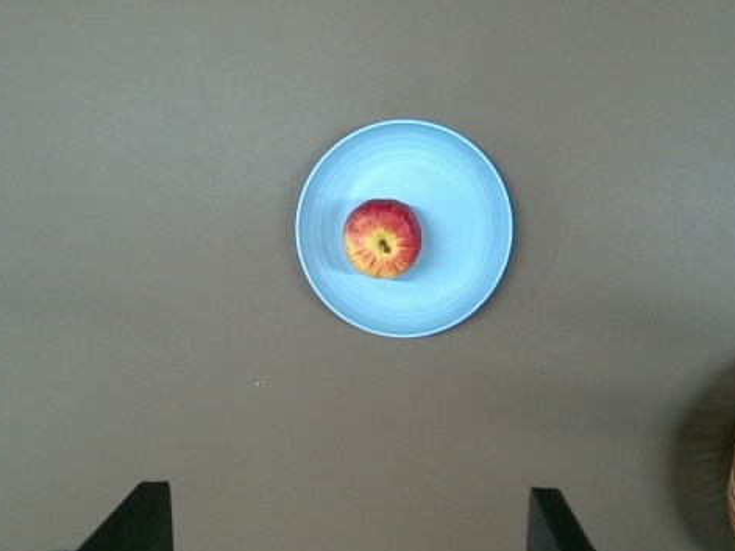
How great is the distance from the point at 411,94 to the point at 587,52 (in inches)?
6.43

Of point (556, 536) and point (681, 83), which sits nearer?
point (556, 536)

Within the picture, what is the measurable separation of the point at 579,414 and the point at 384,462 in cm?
19.8

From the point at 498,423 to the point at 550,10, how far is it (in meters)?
0.389

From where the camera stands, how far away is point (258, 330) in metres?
0.604

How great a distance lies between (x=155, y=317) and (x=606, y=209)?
1.481 ft

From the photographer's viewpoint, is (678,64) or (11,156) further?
(11,156)

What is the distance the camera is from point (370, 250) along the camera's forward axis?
51.8 centimetres

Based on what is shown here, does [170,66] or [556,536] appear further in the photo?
[170,66]

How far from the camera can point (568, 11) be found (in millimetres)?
542

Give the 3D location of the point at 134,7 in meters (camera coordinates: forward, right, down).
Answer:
(0.586, -0.220, -0.254)

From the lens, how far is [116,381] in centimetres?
62.7

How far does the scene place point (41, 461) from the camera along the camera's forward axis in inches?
25.40

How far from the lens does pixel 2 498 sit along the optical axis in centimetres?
65.5

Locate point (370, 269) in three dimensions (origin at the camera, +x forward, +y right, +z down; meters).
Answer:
(0.522, 0.003, -0.005)

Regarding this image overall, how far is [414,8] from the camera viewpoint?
558mm

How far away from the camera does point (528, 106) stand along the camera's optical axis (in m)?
0.554
